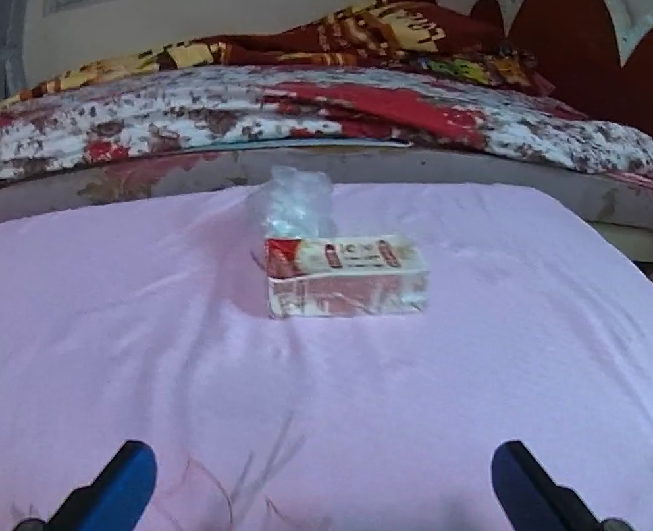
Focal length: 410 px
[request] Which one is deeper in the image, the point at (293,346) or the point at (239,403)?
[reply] The point at (293,346)
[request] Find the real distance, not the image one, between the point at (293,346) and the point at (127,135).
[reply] 37.4 centimetres
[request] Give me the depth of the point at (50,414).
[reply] 17.8 centimetres
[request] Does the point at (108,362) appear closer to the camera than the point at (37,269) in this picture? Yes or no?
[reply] Yes
